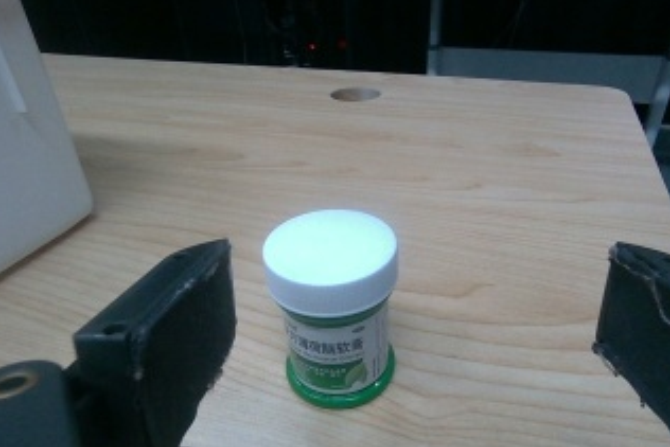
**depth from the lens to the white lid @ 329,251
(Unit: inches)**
approx. 5.3 inches

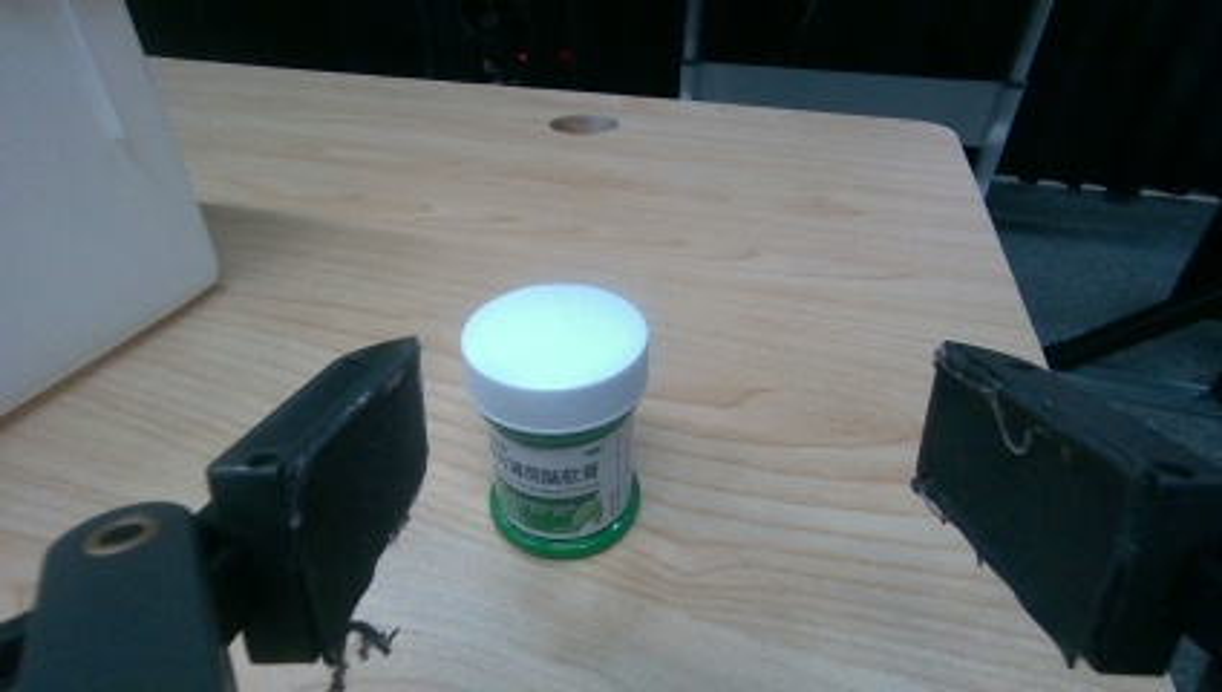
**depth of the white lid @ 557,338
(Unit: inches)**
approx. 5.2 inches

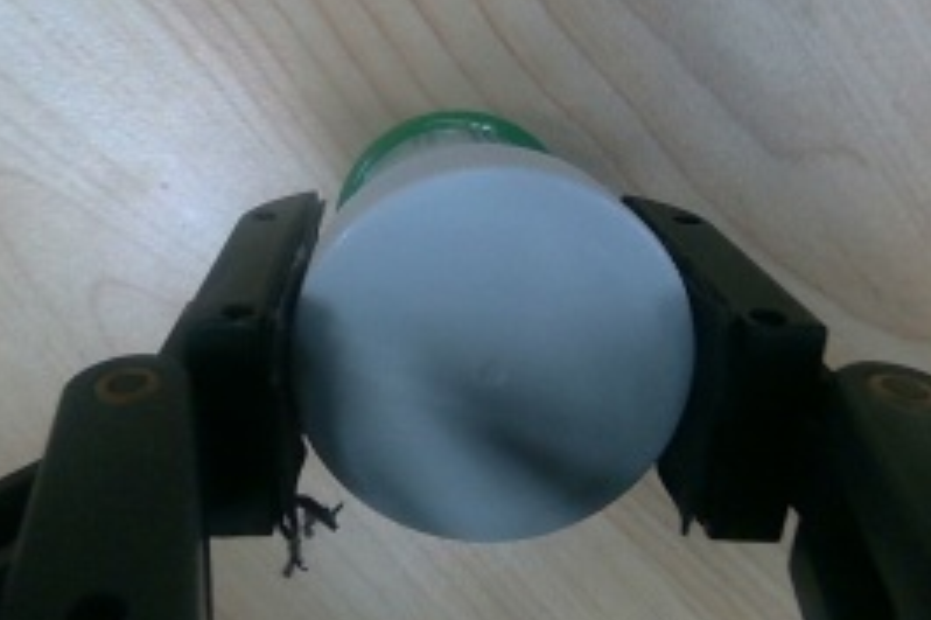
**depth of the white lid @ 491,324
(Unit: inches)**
approx. 3.0 inches

